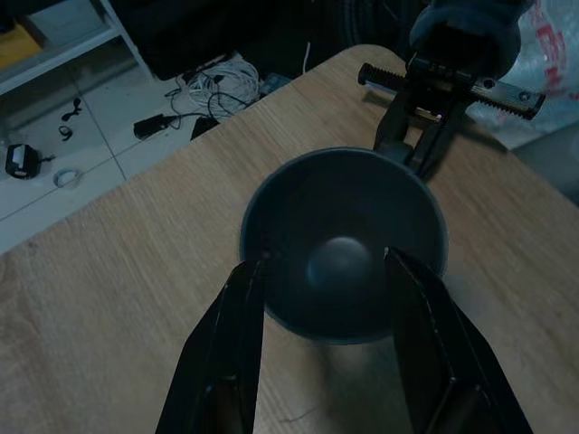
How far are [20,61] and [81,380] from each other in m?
1.135

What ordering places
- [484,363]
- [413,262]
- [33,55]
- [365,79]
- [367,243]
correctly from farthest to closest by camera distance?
[33,55] > [365,79] > [367,243] > [413,262] > [484,363]

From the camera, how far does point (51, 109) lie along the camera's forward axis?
3.918ft

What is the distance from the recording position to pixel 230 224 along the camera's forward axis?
0.266 m

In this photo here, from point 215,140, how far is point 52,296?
0.161 meters

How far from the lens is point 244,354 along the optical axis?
7.2 centimetres

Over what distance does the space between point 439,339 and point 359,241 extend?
12.8 cm

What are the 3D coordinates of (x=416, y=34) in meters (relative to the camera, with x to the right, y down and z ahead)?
(0.081, -0.119, 0.240)

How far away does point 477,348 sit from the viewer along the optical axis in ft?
0.230

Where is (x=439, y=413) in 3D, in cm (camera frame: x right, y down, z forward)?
(2.8, 3.7, 6.9)

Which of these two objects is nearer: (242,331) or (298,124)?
(242,331)

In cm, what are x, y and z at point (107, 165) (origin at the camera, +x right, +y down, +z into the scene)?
(-55.0, -15.3, 108.7)

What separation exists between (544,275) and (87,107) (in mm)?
1325

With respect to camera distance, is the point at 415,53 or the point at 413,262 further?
the point at 415,53

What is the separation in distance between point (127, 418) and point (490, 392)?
0.731 ft

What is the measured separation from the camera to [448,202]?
10.04 inches

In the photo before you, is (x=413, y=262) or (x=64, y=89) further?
(x=64, y=89)

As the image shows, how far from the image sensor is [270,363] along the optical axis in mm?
222

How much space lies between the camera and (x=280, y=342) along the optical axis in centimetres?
22.7

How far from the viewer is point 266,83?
3.865ft

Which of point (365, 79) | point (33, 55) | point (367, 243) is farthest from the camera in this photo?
point (33, 55)

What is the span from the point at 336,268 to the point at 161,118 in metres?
1.083

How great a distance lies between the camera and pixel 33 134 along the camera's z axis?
1157 mm
